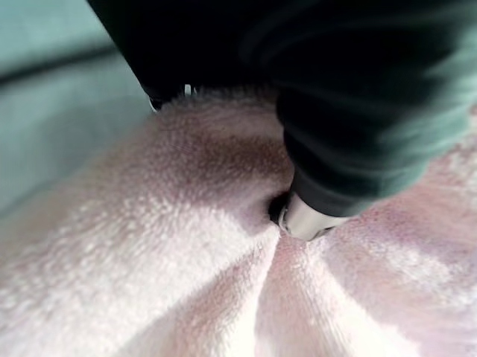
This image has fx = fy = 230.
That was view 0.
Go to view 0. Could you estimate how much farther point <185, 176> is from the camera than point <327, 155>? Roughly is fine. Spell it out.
forty-one millimetres
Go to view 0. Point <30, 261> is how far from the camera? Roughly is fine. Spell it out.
one hundred four millimetres
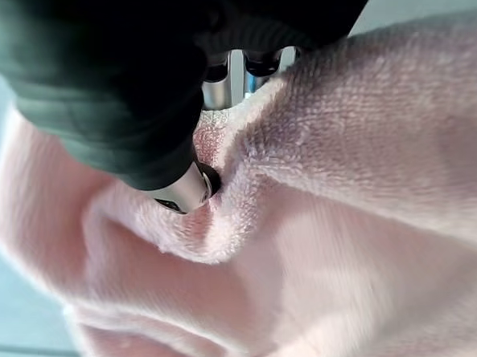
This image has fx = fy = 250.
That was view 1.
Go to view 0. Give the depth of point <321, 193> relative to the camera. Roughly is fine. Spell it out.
eighty-one millimetres
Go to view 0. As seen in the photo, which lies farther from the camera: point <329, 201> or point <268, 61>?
point <329, 201>
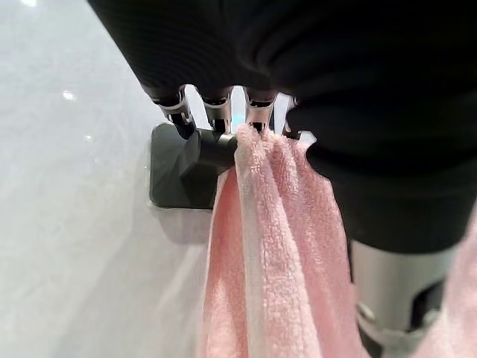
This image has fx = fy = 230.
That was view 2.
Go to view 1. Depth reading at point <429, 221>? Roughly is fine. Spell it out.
one hundred thirty-four millimetres
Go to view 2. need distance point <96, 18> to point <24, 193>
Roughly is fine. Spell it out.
one hundred fifty-eight millimetres
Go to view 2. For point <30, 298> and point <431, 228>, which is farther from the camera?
point <30, 298>
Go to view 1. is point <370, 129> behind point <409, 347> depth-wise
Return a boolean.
false
